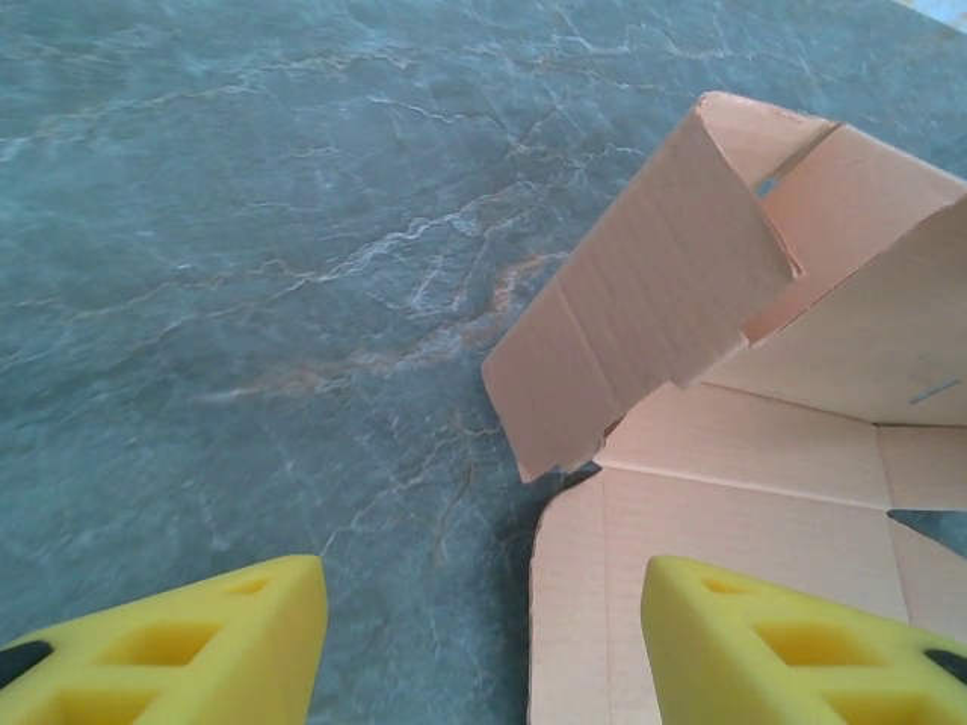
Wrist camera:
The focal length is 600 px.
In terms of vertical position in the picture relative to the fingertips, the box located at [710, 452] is further up.
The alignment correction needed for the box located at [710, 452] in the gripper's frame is 8 centimetres to the right and 5 centimetres down.
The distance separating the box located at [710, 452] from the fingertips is 14 centimetres.
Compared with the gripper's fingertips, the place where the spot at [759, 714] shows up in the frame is lower.
